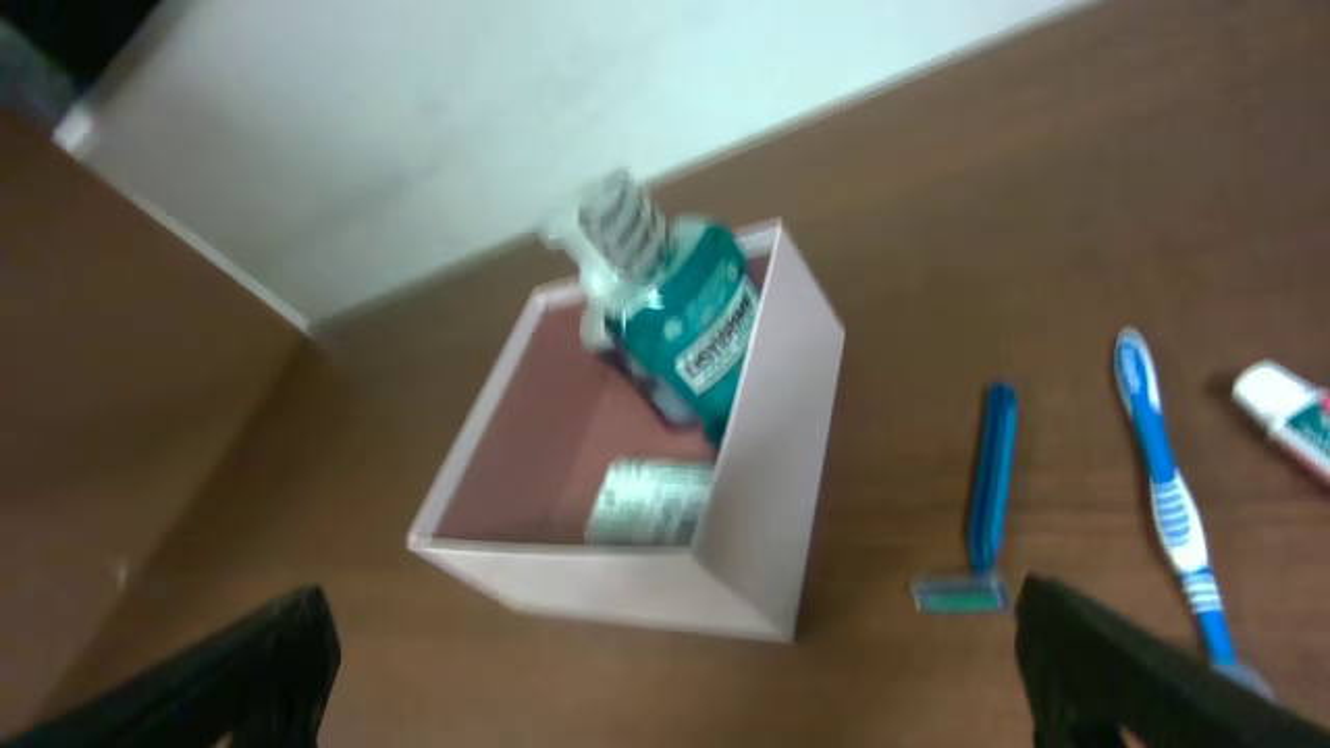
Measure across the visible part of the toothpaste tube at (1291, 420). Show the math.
Real size ~ 2.4 cm
Endpoints: (1274, 441), (1319, 386)
Size in pixels = sqrt((1319 - 1274)**2 + (441 - 386)**2) = 71 px
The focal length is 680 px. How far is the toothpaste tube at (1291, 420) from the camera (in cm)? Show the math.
Depth = focal length * real size / size in pixels = 680 * 2.4 / 71 = 23.0 cm
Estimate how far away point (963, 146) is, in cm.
46.4
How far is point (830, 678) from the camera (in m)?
0.292
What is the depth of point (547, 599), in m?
0.376
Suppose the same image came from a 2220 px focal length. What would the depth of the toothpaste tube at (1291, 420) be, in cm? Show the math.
Depth = focal length * real size / size in pixels = 2220 * 2.4 / 71 = 75.0 cm
